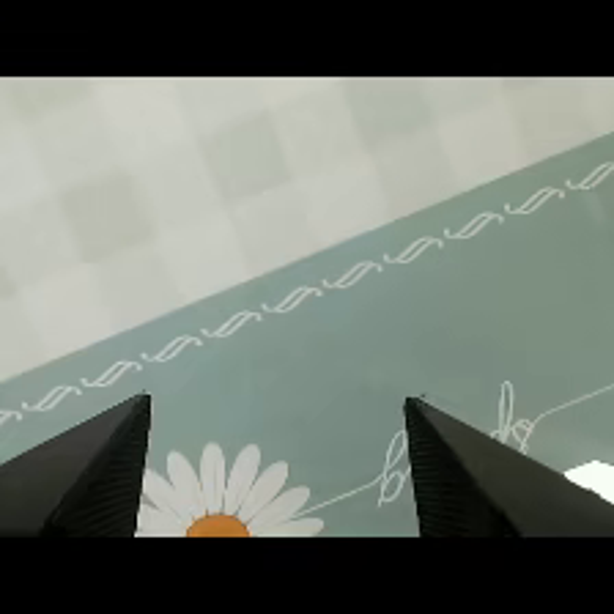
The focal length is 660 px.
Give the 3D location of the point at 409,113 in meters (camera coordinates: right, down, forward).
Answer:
(0.064, -0.106, 0.342)

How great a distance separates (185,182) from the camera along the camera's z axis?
0.340 m

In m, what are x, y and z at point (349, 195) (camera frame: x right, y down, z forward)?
(0.034, -0.064, 0.347)

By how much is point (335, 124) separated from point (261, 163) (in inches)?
1.70

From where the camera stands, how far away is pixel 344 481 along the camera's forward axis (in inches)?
14.63

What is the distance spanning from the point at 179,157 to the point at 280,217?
0.060 m

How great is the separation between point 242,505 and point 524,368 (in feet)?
0.578

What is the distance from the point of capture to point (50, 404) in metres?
0.353

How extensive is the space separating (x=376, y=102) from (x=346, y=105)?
0.016 metres

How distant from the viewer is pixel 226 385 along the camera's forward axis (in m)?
0.358

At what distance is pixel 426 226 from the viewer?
1.158 ft

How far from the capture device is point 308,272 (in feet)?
1.156

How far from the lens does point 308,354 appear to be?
359mm

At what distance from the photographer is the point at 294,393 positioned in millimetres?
362

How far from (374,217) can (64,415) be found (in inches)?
7.75

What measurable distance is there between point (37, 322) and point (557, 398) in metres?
0.290

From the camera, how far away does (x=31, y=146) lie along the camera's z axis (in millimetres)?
331

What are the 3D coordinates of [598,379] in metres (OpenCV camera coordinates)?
(0.178, 0.035, 0.374)
